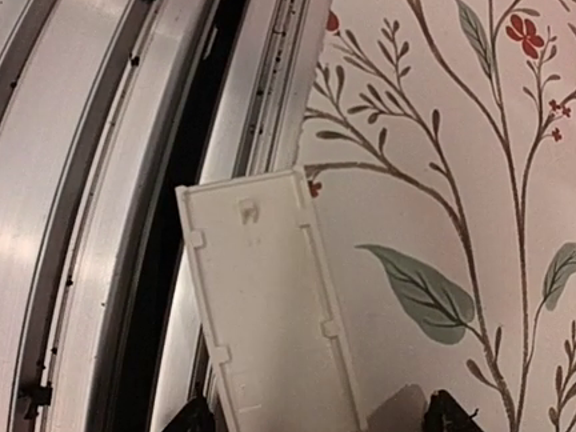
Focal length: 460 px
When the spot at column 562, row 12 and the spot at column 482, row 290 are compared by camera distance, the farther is the spot at column 562, row 12.
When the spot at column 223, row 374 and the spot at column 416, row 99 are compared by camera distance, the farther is the spot at column 416, row 99.
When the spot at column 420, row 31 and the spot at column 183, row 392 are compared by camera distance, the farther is the spot at column 420, row 31.
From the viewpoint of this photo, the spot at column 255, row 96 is 0.107 m away.
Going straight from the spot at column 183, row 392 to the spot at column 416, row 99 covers 0.092 m.
